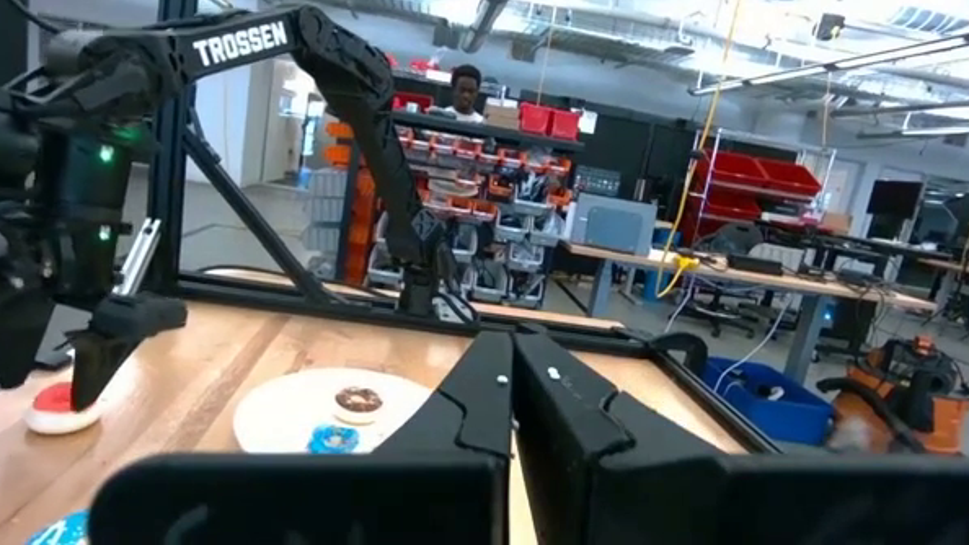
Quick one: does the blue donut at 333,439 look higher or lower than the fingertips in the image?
lower
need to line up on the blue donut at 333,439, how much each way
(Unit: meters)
0.113 m to the left, 0.233 m down
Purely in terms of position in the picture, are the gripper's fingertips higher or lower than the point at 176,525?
higher
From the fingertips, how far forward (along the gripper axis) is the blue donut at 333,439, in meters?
0.248 m
